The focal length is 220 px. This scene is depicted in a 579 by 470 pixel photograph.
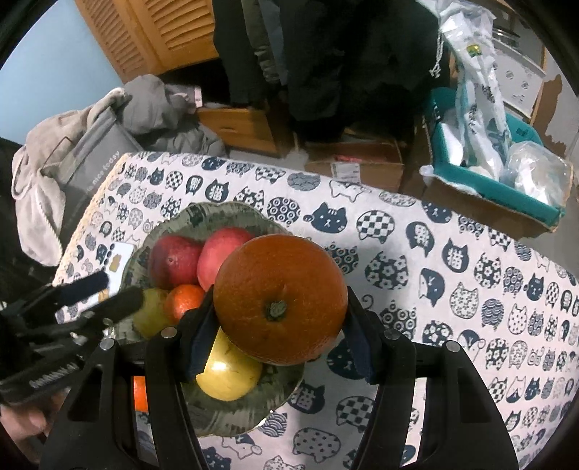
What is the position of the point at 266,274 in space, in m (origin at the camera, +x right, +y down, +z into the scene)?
(-0.005, 0.016, 0.088)

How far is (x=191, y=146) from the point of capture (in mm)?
729

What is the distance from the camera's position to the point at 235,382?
5.63 inches

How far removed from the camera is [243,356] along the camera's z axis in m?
0.150

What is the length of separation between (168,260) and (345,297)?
177mm

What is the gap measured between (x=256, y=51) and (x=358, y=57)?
212mm

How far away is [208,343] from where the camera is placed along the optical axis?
0.084 meters

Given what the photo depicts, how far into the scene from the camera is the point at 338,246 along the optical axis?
0.721 feet

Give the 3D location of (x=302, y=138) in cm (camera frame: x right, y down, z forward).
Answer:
(7.3, -31.4, 68.4)

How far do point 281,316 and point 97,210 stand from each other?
0.487m

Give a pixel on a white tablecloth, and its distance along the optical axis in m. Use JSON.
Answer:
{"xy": [416, 231], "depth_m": 0.191}

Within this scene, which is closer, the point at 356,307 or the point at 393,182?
the point at 356,307

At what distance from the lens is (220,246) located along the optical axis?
0.596 ft

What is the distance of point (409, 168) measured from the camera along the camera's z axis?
465 mm

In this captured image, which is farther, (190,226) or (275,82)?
(275,82)

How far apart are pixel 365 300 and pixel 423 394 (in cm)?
11.7

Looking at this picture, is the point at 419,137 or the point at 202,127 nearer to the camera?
the point at 419,137

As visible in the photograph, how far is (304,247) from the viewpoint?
98 mm
